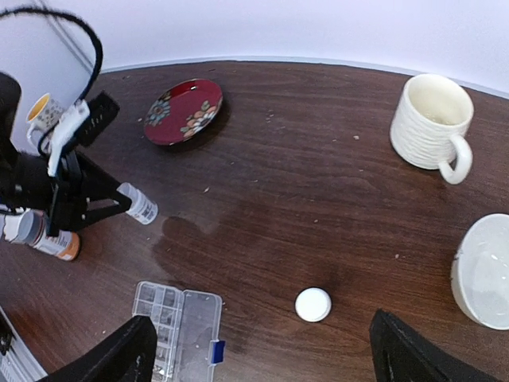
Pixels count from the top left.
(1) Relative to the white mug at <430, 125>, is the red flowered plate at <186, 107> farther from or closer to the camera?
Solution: farther
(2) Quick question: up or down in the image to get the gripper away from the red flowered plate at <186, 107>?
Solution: down
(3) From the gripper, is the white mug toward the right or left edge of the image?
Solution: right
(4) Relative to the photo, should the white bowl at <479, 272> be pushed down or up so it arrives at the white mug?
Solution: up
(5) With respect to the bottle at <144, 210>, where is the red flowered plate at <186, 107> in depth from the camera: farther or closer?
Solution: farther
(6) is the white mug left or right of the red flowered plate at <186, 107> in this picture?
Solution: right
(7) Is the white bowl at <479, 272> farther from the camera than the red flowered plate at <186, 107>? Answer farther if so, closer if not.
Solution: closer
